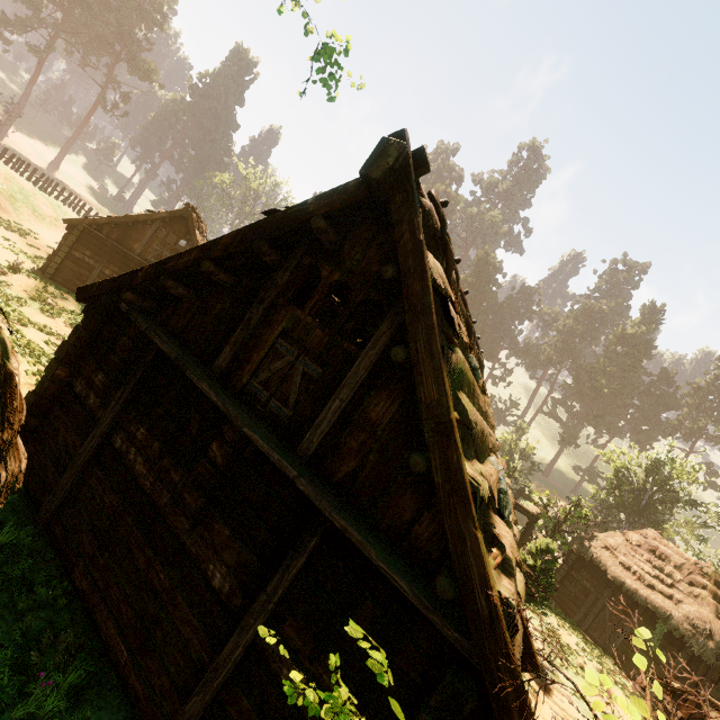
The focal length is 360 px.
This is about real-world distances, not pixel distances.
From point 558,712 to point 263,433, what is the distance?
42.9 ft

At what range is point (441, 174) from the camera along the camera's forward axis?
78.2 m

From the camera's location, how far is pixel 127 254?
839 inches

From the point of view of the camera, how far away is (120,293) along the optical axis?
636 cm

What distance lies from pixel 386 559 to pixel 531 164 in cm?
9135

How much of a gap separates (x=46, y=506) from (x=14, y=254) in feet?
71.6

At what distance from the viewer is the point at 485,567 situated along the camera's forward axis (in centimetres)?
330

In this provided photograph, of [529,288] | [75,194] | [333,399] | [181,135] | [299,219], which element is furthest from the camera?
[181,135]

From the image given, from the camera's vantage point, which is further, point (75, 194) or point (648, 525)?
point (75, 194)

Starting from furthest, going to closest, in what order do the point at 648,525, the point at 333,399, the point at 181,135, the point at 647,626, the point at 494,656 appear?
1. the point at 181,135
2. the point at 648,525
3. the point at 647,626
4. the point at 333,399
5. the point at 494,656

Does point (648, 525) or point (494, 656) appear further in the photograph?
point (648, 525)

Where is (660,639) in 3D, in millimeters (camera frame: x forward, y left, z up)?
(16500, -13793, -12813)

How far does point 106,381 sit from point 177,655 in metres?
4.29

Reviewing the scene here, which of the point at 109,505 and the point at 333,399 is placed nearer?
the point at 333,399

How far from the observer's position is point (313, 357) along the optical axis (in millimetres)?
5273

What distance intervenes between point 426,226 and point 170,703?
23.1 feet

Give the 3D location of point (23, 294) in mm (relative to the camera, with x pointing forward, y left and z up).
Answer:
(15875, 14858, 2902)

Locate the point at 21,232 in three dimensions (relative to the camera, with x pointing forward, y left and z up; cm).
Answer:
(2520, 2367, 894)

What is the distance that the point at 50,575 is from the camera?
5344 millimetres

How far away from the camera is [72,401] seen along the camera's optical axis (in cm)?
650

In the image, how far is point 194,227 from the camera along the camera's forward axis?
21.9 meters

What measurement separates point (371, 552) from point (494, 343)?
66206 mm

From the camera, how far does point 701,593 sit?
54.6 ft
